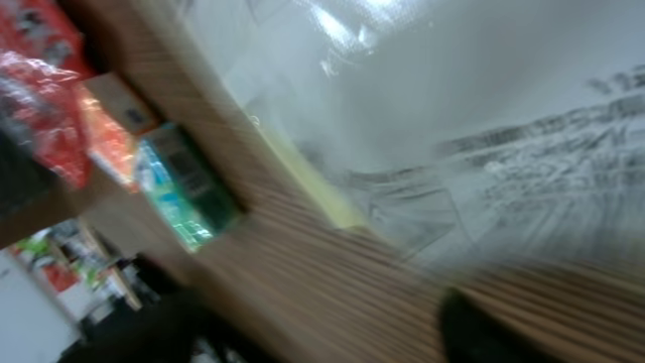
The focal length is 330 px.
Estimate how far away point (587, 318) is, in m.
0.098
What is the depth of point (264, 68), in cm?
13.2
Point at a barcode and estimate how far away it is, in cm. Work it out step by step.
Pixel: (194, 177)
Edge pixels: (175, 153), (202, 192)
Apparent size = √((202 − 175)² + (192 − 153)²) = 47 px
Real size ≈ 2.8 cm
Distance from the camera = focal length × real size ÷ apparent size = 330 × 2.8 ÷ 47 = 19.7 cm
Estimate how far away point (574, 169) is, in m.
0.081
